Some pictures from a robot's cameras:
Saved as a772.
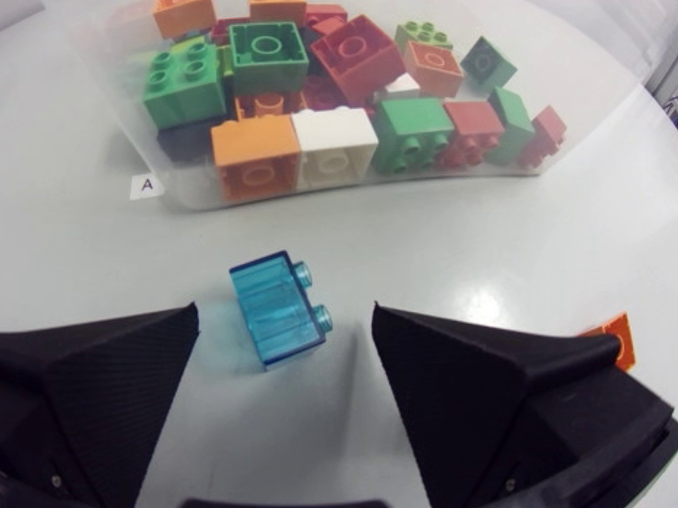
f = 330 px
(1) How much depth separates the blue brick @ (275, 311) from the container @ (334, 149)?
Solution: 2.4 cm
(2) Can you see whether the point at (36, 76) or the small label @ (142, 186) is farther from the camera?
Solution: the point at (36, 76)
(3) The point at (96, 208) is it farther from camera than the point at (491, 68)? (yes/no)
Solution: yes
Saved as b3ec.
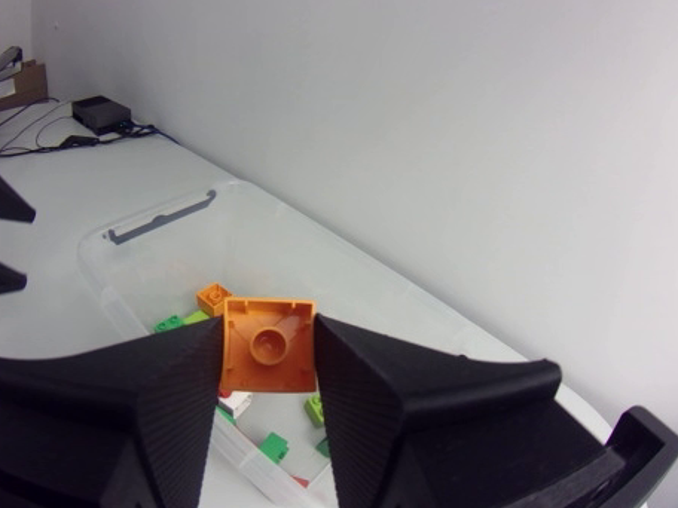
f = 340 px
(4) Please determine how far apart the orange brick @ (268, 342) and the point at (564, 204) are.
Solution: 45.3 cm
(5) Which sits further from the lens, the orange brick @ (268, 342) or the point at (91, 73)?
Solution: the point at (91, 73)
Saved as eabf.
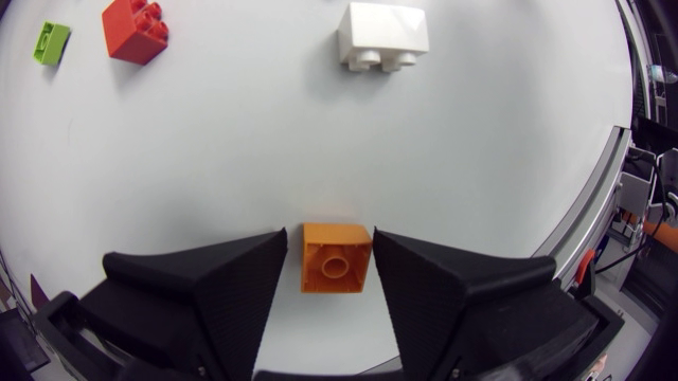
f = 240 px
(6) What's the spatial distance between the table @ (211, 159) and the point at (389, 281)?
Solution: 10.0 cm
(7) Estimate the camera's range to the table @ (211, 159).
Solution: 11.2 cm
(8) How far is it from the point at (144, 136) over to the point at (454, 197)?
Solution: 18.4 cm
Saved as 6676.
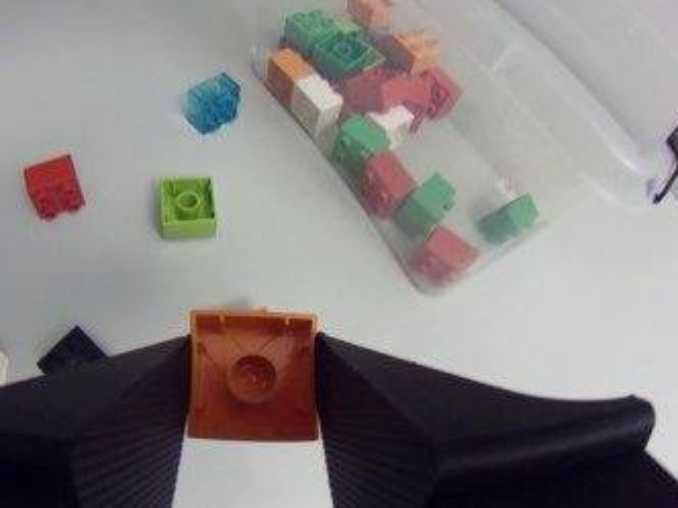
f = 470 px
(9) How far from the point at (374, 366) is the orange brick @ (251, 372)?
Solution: 3.8 cm
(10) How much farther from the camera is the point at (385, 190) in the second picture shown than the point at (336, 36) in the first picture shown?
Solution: 47.0 cm
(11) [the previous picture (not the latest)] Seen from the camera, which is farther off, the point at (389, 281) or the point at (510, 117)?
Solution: the point at (510, 117)
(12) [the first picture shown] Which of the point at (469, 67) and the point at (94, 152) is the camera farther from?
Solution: the point at (94, 152)
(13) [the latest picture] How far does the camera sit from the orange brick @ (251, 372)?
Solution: 10.4 cm
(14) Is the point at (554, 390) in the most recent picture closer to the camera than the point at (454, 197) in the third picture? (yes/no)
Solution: no
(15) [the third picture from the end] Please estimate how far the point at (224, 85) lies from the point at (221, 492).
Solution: 70.2 cm
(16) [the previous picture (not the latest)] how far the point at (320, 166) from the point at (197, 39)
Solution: 9.4 cm
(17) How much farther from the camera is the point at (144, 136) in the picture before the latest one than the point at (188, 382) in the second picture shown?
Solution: 4.2 cm
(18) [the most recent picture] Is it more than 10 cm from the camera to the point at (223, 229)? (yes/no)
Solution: yes
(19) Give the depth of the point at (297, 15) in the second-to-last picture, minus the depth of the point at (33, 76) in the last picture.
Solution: -19.1 cm
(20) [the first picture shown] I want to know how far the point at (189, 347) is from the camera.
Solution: 9.5 cm
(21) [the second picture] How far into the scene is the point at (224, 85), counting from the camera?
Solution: 61.4 cm
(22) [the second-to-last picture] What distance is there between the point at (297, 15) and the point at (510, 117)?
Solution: 14.6 cm
